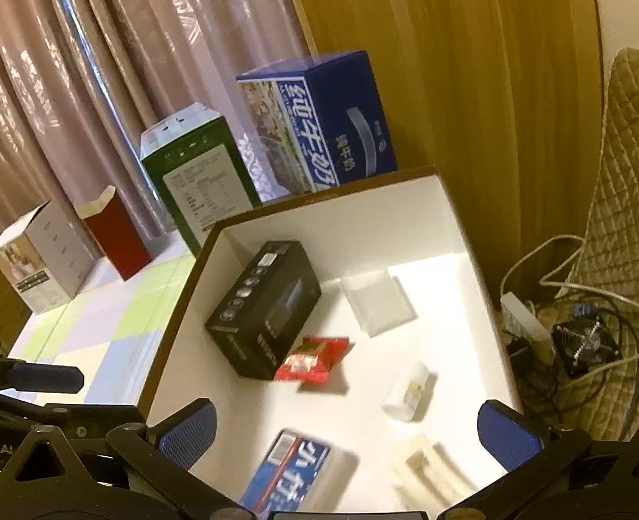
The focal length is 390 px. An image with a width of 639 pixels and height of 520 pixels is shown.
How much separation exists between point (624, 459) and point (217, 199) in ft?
1.773

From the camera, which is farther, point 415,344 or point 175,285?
point 175,285

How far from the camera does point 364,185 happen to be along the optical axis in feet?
1.296

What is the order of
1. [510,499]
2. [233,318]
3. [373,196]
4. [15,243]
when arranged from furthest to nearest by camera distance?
[15,243] → [373,196] → [233,318] → [510,499]

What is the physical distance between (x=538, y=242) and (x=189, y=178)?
68.6 centimetres

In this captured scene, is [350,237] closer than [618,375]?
Yes

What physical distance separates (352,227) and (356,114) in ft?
0.486

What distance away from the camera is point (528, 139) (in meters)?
0.634

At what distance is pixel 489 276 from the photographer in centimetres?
80.7

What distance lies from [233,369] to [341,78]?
1.137 ft

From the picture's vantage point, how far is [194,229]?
54.8 centimetres

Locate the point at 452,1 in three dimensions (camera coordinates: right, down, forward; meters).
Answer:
(0.193, -0.408, 0.503)

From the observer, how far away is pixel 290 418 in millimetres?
340

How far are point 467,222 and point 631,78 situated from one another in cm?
41.9

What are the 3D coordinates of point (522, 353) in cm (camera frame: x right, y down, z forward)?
(34.0, 15.1, 59.6)

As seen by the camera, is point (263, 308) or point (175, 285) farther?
point (175, 285)

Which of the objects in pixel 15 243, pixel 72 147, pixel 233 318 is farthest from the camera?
pixel 72 147

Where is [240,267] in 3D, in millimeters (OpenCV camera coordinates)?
(-91, 7, 456)

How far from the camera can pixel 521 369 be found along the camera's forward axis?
0.604m

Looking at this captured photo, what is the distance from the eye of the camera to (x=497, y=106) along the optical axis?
0.602 m

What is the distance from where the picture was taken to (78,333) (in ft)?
1.947

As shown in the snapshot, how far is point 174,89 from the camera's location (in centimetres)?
132.4

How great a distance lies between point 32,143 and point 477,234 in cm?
171.7
